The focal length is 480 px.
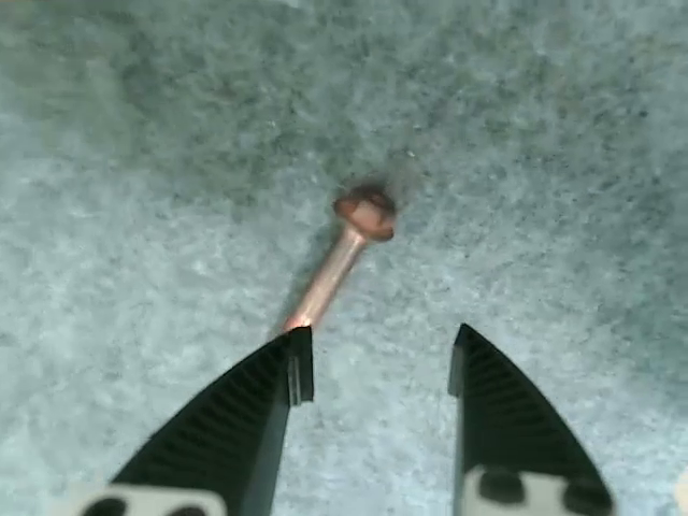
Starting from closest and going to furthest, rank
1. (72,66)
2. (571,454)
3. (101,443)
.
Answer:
(571,454), (72,66), (101,443)

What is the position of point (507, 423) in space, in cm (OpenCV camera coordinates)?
(3.1, 3.1, 9.2)

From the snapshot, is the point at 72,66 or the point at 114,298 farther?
the point at 114,298

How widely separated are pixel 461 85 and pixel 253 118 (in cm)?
6.3

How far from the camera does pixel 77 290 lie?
0.166 m

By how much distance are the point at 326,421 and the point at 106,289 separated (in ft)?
0.310

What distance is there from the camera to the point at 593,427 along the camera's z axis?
7.61 inches

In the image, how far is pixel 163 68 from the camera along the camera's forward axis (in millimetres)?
140

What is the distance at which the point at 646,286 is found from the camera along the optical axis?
6.71 inches

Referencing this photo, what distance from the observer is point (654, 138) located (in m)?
0.151

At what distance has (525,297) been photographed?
0.171 meters

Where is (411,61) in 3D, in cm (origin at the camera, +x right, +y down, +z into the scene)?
(2.0, -5.7, 14.1)

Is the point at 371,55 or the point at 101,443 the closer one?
the point at 371,55

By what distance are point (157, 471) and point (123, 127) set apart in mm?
105

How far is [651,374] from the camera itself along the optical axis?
185 mm

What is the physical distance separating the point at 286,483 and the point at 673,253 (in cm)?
17.0

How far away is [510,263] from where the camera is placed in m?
0.166

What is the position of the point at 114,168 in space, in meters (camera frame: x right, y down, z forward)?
(-0.071, -0.028, 0.151)

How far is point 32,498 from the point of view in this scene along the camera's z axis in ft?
0.660

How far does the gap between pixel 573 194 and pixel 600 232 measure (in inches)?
0.69

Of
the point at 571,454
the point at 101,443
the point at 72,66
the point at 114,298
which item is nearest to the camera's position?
the point at 571,454

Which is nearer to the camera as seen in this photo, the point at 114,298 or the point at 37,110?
the point at 37,110

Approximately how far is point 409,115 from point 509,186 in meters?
0.040
